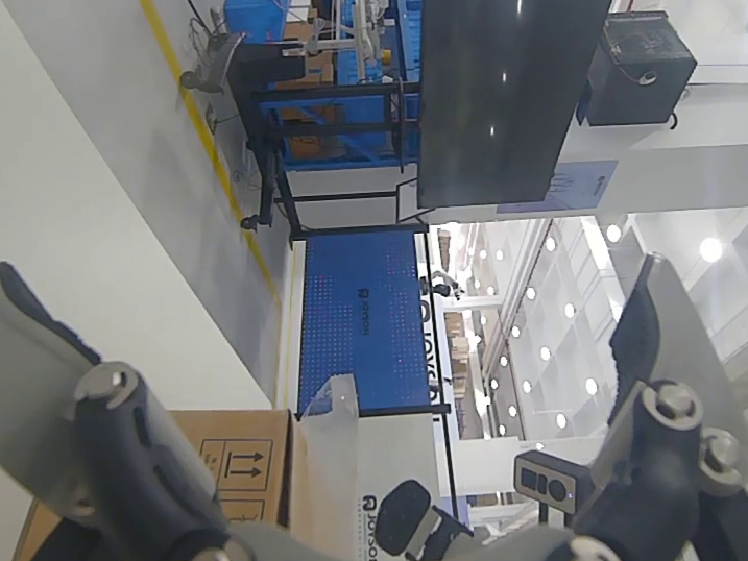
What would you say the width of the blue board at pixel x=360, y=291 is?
85.7 cm.
